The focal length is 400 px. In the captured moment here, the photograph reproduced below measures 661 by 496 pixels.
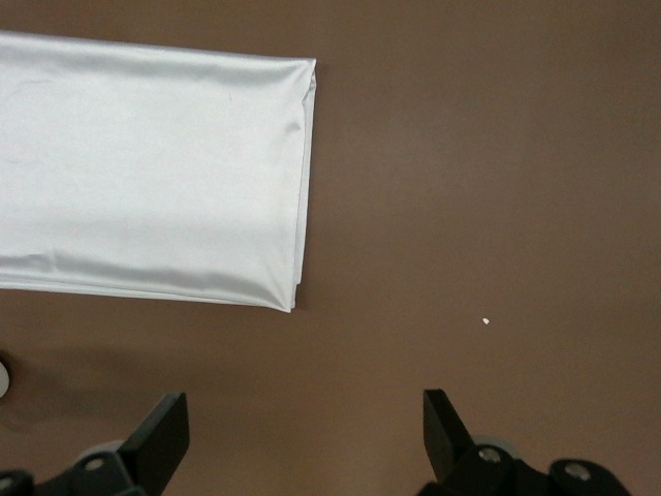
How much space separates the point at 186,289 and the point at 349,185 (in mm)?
277

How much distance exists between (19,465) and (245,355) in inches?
15.89

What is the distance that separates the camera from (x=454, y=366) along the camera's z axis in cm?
60.3

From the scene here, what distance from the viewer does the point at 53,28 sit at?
0.530m

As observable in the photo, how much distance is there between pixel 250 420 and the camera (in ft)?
2.015

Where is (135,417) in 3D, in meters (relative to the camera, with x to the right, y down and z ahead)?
(-0.305, 0.260, 0.613)

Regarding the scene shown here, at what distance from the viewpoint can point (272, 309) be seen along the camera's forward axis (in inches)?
23.16

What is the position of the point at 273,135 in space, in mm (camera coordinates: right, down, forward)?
(-82, -156, 547)

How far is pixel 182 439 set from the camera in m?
0.142

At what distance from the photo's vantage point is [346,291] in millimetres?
586

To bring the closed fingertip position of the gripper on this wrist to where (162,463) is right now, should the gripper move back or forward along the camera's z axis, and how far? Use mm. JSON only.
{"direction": "back", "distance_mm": 38}

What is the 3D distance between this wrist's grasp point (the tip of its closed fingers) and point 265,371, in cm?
46.5

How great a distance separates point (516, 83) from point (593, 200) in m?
0.201

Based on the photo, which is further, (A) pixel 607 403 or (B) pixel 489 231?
(A) pixel 607 403

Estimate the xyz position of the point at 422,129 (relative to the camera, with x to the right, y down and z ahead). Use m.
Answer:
(0.125, -0.166, 0.553)

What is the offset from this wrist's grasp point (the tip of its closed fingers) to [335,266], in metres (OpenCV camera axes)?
(0.014, -0.036, 0.416)

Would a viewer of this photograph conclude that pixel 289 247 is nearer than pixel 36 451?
Yes

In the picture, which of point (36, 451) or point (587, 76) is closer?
point (587, 76)

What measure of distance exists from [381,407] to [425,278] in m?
0.211

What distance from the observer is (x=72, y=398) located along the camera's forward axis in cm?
60.8

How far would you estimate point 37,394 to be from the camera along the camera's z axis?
606mm

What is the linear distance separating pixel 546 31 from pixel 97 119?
0.624 m

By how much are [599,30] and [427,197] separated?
319 millimetres

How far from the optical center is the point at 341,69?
541mm

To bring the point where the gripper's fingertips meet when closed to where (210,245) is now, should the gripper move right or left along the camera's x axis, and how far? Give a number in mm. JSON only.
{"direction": "left", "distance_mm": 164}
